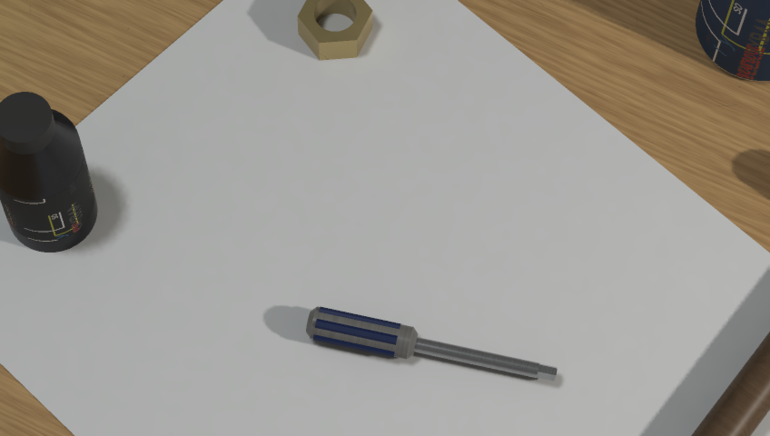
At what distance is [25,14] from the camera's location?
116.0 cm

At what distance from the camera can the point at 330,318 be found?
1.057 metres

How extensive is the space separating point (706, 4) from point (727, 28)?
2.2 centimetres

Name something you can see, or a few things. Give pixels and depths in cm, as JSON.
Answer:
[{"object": "screwdriver", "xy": [408, 342], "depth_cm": 105.2}]

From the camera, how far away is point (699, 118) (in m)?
1.137

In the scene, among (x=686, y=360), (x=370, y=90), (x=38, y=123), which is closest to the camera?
(x=38, y=123)

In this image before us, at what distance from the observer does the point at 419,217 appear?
110.5cm

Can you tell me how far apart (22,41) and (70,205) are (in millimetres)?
146

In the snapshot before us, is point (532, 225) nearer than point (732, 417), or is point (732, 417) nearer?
point (732, 417)

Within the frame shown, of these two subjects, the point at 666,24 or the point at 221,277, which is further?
the point at 666,24

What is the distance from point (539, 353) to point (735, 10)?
22.3cm

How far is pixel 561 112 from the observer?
44.75 inches

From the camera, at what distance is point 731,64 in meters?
1.136

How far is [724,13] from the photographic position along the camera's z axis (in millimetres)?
1105

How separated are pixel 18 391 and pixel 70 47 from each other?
0.217 m

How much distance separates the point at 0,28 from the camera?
115.6 centimetres

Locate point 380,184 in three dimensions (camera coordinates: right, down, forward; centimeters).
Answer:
(-0.2, -1.9, 111.4)

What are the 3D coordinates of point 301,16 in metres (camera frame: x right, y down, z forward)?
(-0.049, -0.118, 1.138)
